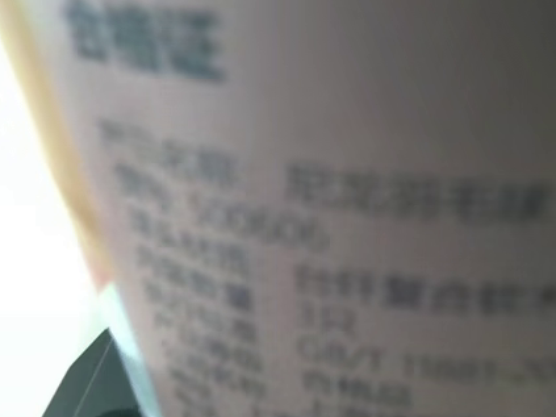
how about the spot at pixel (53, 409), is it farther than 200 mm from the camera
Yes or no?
No.

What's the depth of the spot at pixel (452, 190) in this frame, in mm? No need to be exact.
About 32 mm.

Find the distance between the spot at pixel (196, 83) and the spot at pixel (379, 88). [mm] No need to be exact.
About 12 mm.

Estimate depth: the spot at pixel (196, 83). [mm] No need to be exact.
About 34 mm.

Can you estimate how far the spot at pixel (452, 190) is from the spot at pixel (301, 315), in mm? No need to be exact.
About 15 mm.

